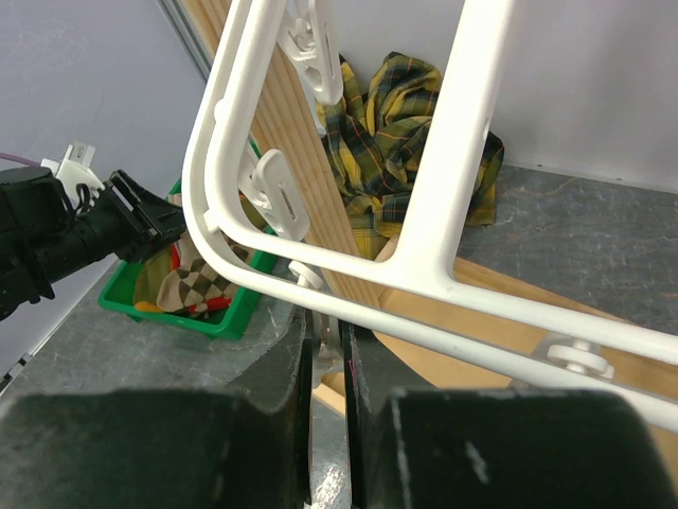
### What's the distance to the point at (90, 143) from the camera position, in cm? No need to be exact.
around 74cm

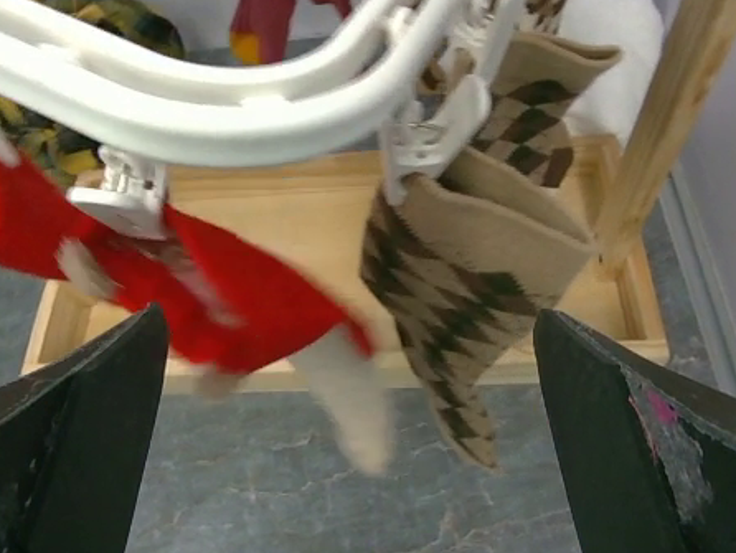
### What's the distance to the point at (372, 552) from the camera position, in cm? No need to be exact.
around 54cm

